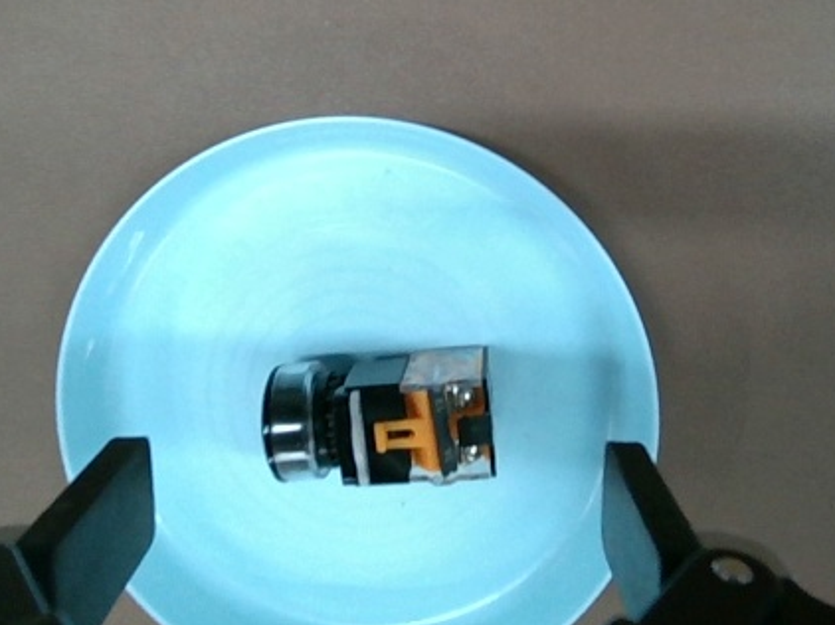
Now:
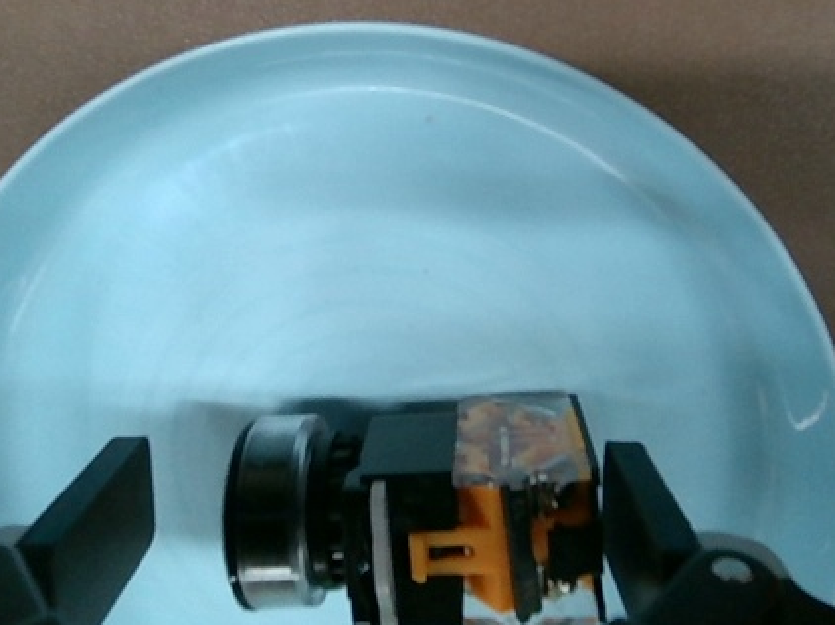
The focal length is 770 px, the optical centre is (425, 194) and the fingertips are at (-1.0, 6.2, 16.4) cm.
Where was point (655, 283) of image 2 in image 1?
[536, 275]
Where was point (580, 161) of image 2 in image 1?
[483, 196]
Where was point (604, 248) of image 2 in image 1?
[503, 251]
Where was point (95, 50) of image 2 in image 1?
[174, 132]
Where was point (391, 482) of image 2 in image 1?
[363, 391]
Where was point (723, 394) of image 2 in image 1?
[581, 347]
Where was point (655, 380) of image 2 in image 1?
[538, 337]
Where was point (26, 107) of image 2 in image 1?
[131, 171]
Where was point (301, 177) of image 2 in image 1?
[307, 211]
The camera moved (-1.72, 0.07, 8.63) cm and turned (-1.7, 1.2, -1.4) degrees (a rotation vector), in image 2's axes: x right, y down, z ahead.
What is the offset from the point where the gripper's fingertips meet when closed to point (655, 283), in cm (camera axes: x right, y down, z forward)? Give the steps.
Same point in image 1: (536, 275)
Lens distortion: small
Corrected for the turn = (536, 275) rotated by (1.7, -1.2, 1.4) degrees = (518, 254)
Parallax in x = 518 - 655 = -137 px
Pixels from centre = 518 - 425 = 93 px
Depth = (focal length · move right - pixels from centre · move ahead) / parallax = (770 · (-1.72) - 93 · 8.63) / (-137) = (-1324.4 - 802.59) / (-137) = -2126.99 / (-137) = 15.5 cm
Right of the camera = (x - centre x) · depth / focal length = (655 - 425) · 15.5 / 770 = 4.6 cm
Down from the camera = (y - centre y) · depth / focal length = (283 - 194) · 15.5 / 770 = 1.8 cm
From the fingertips = (right, down, depth) - fingertips = (4.6, 1.8, 15.5) - (-1.0, 6.2, 16.4) = (5.6, -4.4, -0.9) cm
Between the fingers? no
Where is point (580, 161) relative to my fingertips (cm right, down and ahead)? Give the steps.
Same point in image 1: (483, 196)
Lens distortion: small
Corrected for the turn = (483, 196) rotated by (1.7, -1.2, 1.4) degrees = (467, 174)
Parallax in x = 467 - 580 = -113 px
Pixels from centre = 467 - 425 = 42 px
Depth = (focal length · move right - pixels from centre · move ahead) / parallax = (770 · (-1.72) - 42 · 8.63) / (-113) = (-1324.4 - 362.46) / (-113) = -1686.86 / (-113) = 14.9 cm
Right of the camera = (x - centre x) · depth / focal length = (580 - 425) · 14.9 / 770 = 3.0 cm
Down from the camera = (y - centre y) · depth / focal length = (161 - 194) · 14.9 / 770 = -0.6 cm
From the fingertips = (right, down, depth) - fingertips = (3.0, -0.6, 14.9) - (-1.0, 6.2, 16.4) = (4.0, -6.8, -1.5) cm
Between the fingers? no
